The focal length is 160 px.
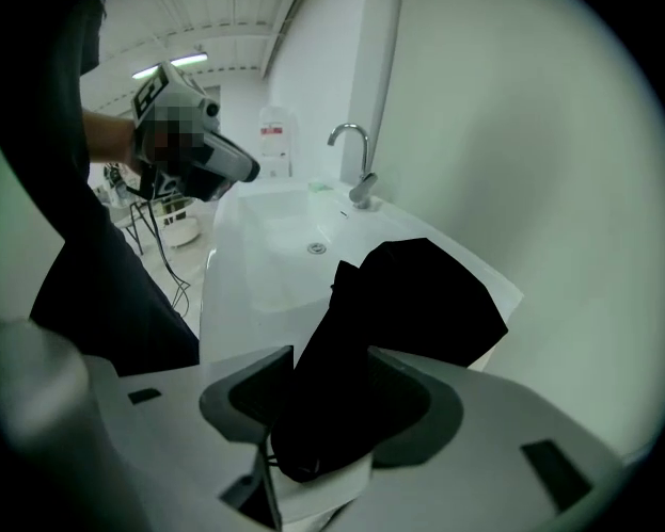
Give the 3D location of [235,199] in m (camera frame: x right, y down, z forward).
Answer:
(-0.363, -0.248, 0.522)

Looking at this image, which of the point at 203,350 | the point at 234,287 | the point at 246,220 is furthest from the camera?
the point at 246,220

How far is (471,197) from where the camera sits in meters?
0.358

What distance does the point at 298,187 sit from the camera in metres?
0.695

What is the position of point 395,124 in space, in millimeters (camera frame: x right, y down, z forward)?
(253, -570, 495)

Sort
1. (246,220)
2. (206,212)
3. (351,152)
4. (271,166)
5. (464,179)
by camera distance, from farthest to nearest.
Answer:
1. (206,212)
2. (271,166)
3. (351,152)
4. (246,220)
5. (464,179)

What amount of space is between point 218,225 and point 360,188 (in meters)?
0.390

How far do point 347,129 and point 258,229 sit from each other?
469 mm

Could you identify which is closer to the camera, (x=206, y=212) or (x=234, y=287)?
(x=234, y=287)

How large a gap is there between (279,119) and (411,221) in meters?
1.455

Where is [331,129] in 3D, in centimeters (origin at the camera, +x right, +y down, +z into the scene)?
(-0.5, -65.7, 63.4)

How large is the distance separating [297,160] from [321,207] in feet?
2.812

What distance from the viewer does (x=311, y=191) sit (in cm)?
68.7

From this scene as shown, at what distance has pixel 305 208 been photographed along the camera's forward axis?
0.715 meters

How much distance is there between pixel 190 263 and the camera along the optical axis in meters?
1.209

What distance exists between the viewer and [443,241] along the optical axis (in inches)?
13.66

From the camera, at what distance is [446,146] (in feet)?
1.206

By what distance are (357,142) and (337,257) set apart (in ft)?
1.735

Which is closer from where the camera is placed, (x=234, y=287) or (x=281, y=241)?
(x=234, y=287)

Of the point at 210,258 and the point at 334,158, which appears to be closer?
the point at 210,258

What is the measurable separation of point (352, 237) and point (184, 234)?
188.4 centimetres

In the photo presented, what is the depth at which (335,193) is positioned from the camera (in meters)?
0.622

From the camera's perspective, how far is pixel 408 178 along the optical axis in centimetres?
53.2
